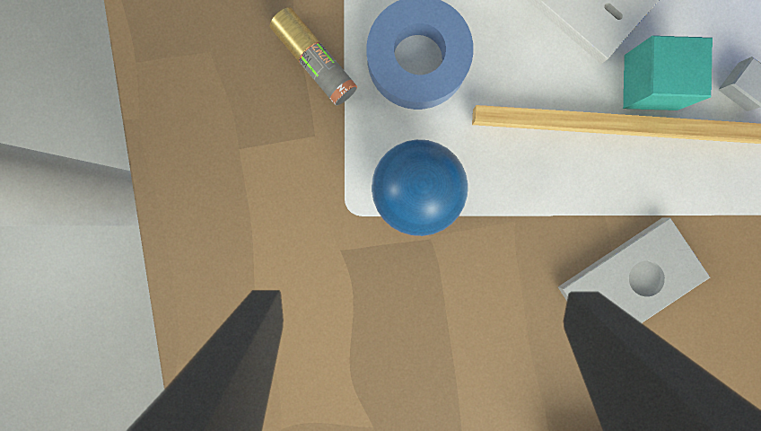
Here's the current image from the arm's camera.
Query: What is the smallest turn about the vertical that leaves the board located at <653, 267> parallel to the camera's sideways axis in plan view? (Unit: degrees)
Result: 33°
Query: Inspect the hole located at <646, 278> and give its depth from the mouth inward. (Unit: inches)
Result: 0.2 inches
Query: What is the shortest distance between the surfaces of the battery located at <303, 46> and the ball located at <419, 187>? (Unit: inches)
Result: 1.8 inches
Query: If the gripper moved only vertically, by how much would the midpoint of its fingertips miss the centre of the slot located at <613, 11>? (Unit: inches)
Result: 8.1 inches
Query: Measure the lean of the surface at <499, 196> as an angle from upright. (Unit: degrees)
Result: 90°
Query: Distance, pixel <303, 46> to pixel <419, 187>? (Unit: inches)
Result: 4.7 inches
